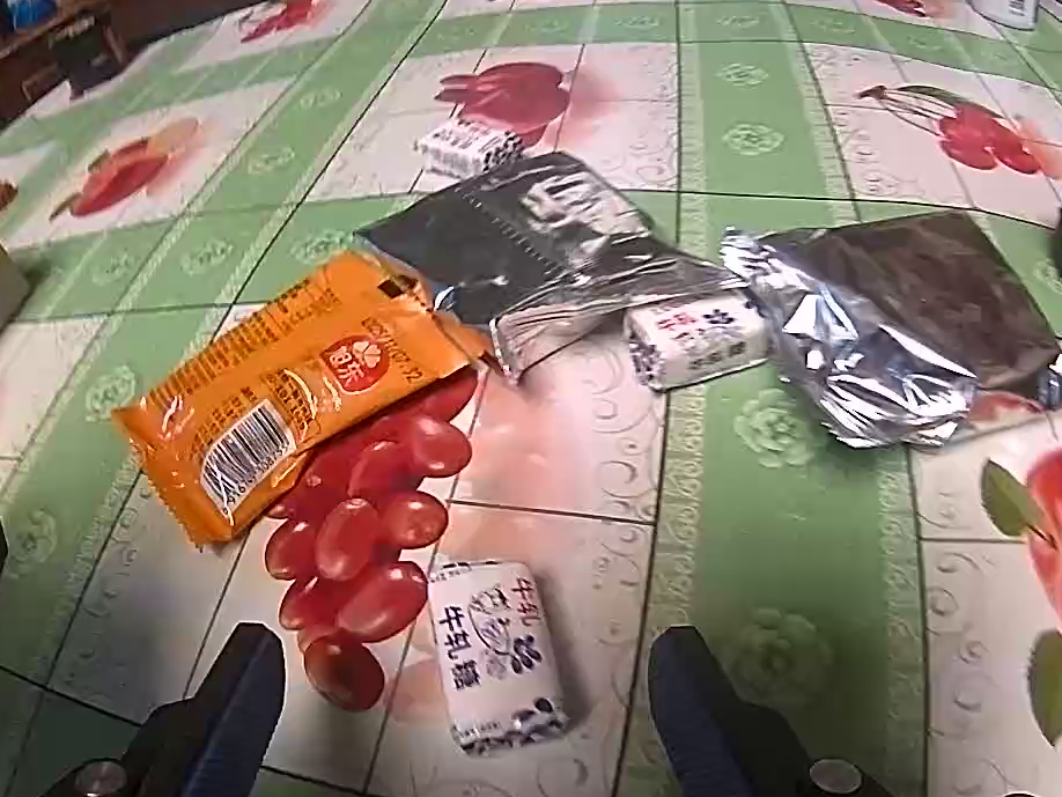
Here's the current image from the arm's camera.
Question: I'd like to know the width of the small white wrapped candy @ [503, 657].
Answer: 21 mm.

Question: Please tell me the depth of the small white wrapped candy @ [503, 657] as seen from the camera.
1: 57 mm
2: 122 mm
Answer: 2: 122 mm

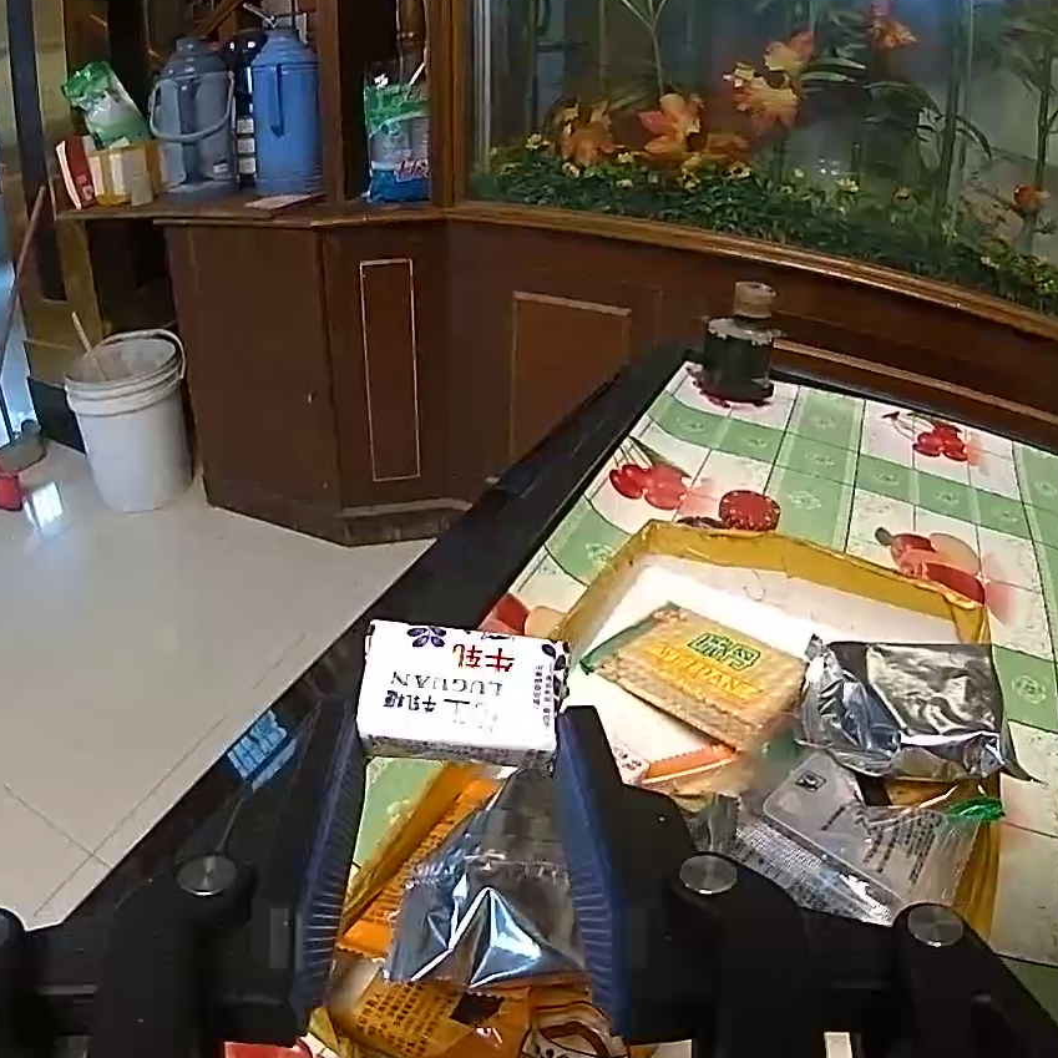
Question: I'd like to know the width of the small white candy pack @ [461, 705].
1: 21 mm
2: 42 mm
Answer: 1: 21 mm

Question: Please tell me the depth of the small white candy pack @ [461, 705] as seen from the camera.
1: 56 mm
2: 117 mm
Answer: 2: 117 mm

